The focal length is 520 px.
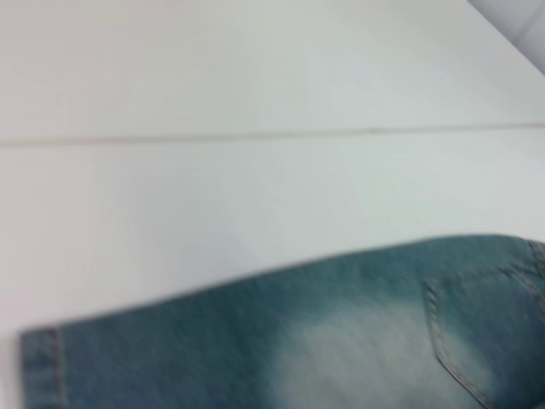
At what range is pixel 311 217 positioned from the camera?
385 millimetres

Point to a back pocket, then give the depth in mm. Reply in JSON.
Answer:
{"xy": [485, 341], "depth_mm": 361}

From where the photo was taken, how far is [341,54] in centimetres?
58.1

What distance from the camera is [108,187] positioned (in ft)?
1.064

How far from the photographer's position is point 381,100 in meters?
0.551

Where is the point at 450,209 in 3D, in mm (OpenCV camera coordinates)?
(167, 2, 477)

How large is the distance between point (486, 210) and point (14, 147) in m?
0.409

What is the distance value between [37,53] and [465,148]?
426mm

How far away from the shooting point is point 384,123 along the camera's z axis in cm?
52.5

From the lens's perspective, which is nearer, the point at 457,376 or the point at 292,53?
the point at 457,376

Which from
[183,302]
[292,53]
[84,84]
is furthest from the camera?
[292,53]

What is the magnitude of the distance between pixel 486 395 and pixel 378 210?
0.158m

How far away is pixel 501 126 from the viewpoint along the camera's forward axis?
64.0 cm

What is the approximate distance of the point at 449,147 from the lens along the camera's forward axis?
0.551 m

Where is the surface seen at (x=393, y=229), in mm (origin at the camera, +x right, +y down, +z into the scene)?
(102, 18, 419)

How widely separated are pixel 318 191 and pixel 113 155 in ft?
0.517

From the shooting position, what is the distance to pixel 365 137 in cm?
49.0

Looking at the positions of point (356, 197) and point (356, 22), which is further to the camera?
point (356, 22)
